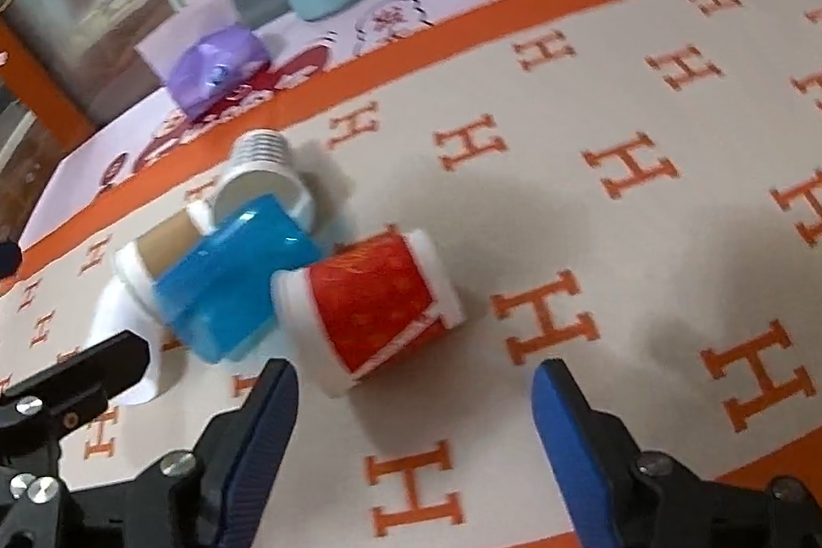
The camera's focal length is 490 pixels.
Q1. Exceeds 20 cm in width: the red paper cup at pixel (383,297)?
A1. No

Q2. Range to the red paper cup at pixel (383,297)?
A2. 21.7 cm

